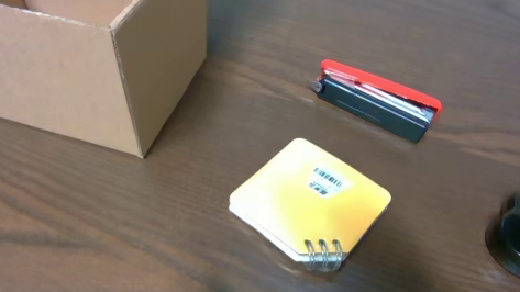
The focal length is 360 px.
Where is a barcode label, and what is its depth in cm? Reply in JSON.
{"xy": [327, 182], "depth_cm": 23.8}
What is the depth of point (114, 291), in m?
0.203
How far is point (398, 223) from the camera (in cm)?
24.0
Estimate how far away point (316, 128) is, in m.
0.287
